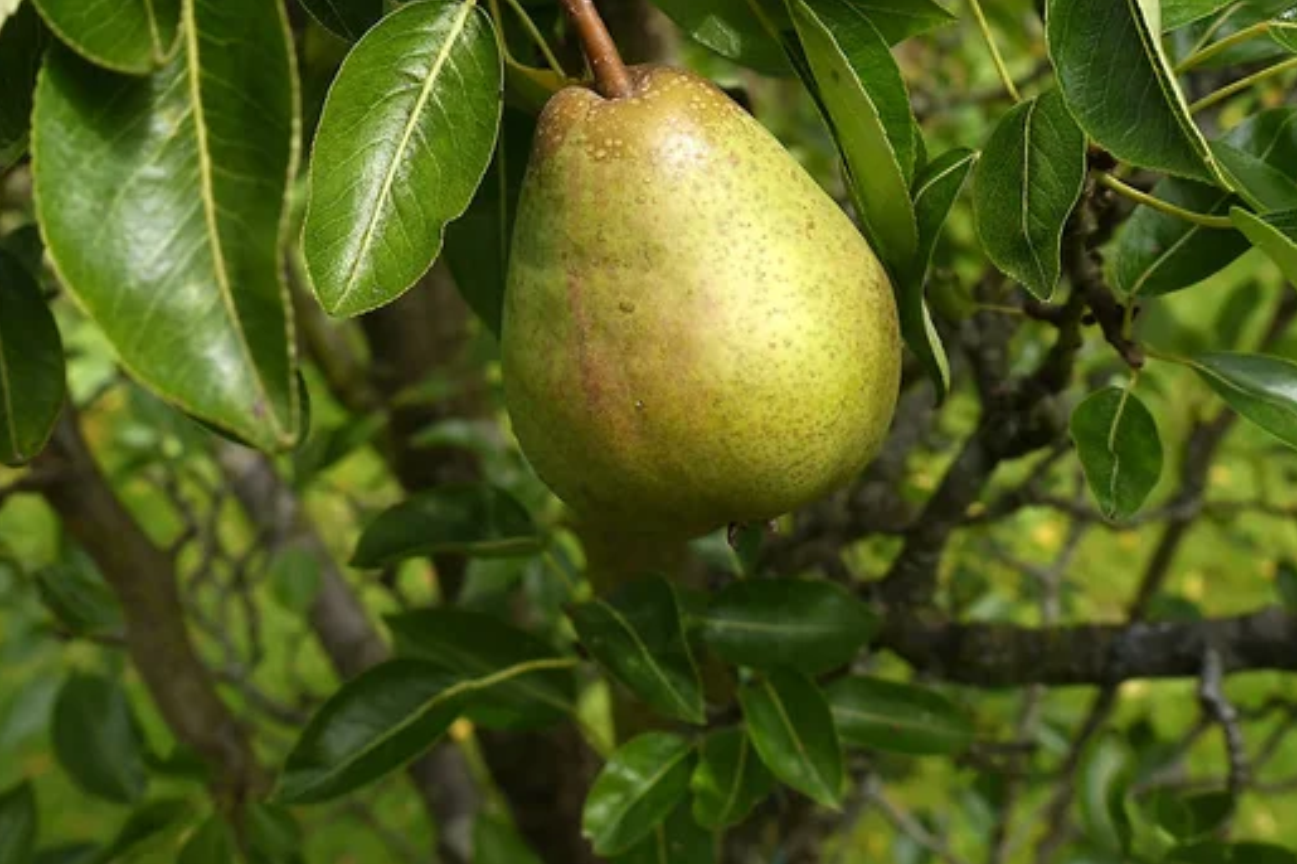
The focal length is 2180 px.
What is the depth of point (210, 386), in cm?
31.9
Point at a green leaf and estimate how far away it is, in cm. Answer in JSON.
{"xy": [185, 195], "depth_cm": 32.9}
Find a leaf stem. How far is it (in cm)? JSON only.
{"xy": [980, 21], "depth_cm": 41.6}
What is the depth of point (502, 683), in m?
0.54
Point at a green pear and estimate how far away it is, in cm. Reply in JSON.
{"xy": [688, 318], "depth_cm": 38.0}
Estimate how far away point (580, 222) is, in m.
0.39
